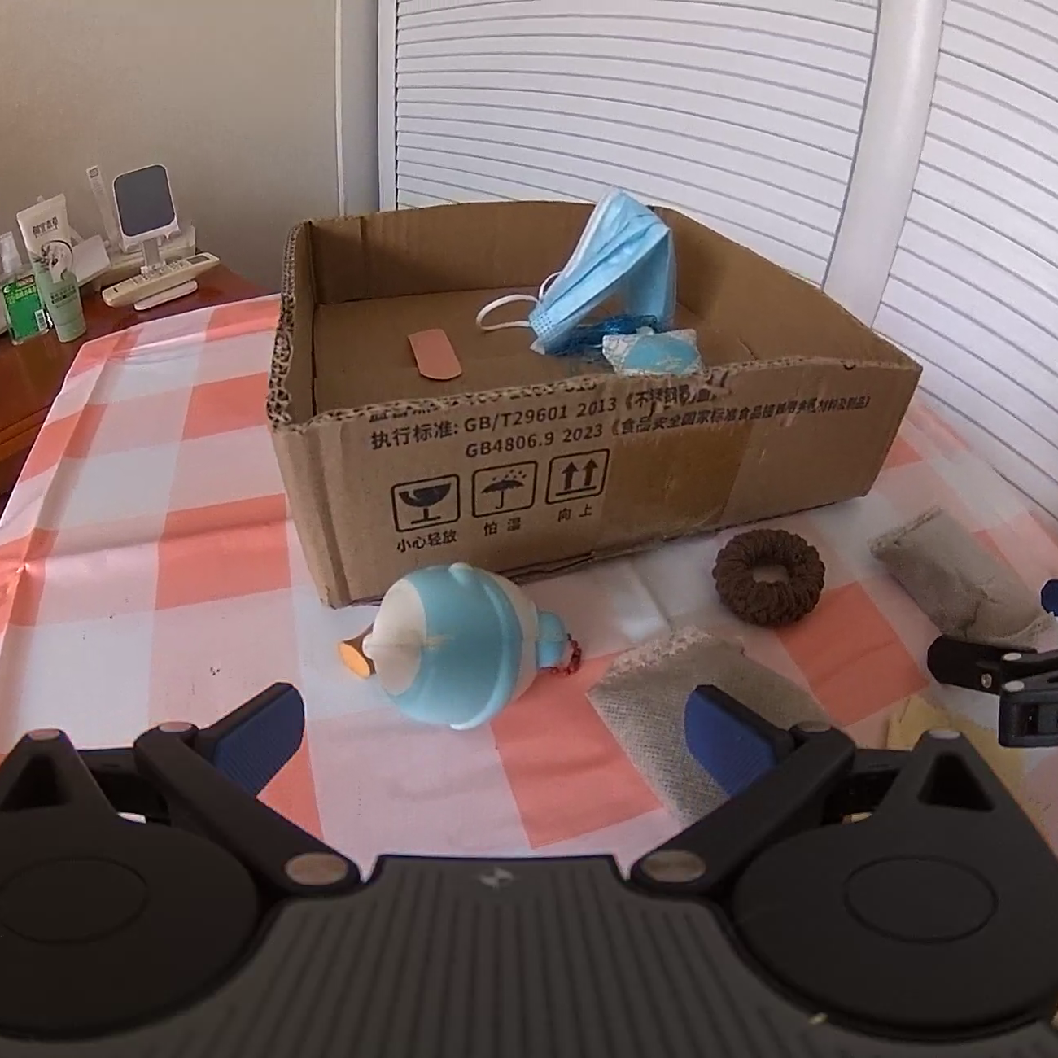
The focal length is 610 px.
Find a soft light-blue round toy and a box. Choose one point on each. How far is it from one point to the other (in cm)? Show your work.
Soft light-blue round toy: at (454, 644), depth ≈ 15.2 cm
Box: at (526, 465), depth ≈ 18.2 cm
Gap across the image ≈ 5.3 cm
Depth gap = 18.2 - 15.2 = 3.0 cm
Total distance = sqrt(gap across the image^2 + depth gap^2) = sqrt(5.3^2 + 3.0^2) = 6.1 cm
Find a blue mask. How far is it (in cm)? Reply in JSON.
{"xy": [622, 255], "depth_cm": 27.3}
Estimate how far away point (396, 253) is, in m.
0.352
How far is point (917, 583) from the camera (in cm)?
21.8
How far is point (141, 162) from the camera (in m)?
0.622
